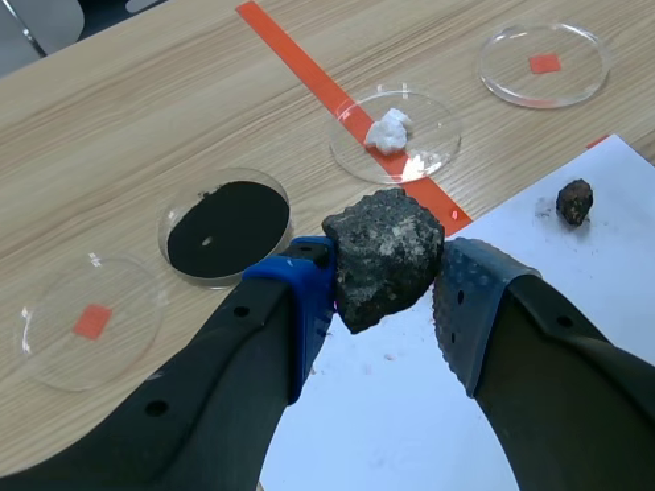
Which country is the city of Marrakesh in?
Morocco

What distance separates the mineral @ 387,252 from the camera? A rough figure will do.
14 centimetres

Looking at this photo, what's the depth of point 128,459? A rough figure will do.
7 centimetres

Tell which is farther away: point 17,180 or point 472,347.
point 17,180

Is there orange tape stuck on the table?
Yes, there is.

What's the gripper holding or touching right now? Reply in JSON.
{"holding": "dark grey rock-like lump"}

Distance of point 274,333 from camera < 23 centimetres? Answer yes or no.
yes

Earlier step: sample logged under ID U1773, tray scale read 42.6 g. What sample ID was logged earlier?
The sample was logged under ID U1773.

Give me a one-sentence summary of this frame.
A wrist-view shot of a two-finger gripper over a wood-grain table with clear round dishes, orange tape, a white sheet and some rock-like lumps.

